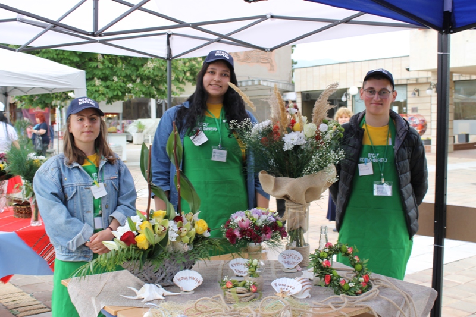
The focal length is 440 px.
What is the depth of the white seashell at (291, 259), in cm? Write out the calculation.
Edges: (277, 259), (303, 259)
Physical size ≈ 10.8 cm
Apparent size = 303 − 277 = 26 px
Depth = focal length × physical size / apparent size = 440 × 10.8 / 26 = 182.8 cm
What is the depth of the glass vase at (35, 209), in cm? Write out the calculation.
Edges: (34, 196), (34, 226)
Physical size ≈ 19.8 cm
Apparent size = 226 − 196 = 30 px
Depth = focal length × physical size / apparent size = 440 × 19.8 / 30 = 290.4 cm
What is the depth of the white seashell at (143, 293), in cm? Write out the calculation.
Edges: (120, 295), (163, 289)
Physical size ≈ 15.7 cm
Apparent size = √((163 − 120)² + (295 − 289)²) = 43 px
Depth = focal length × physical size / apparent size = 440 × 15.7 / 43 = 160.7 cm
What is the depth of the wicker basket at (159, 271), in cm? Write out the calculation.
Edges: (126, 269), (195, 260)
Physical size ≈ 25.6 cm
Apparent size = √((195 − 126)² + (269 − 260)²) = 70 px
Depth = focal length × physical size / apparent size = 440 × 25.6 / 70 = 160.9 cm
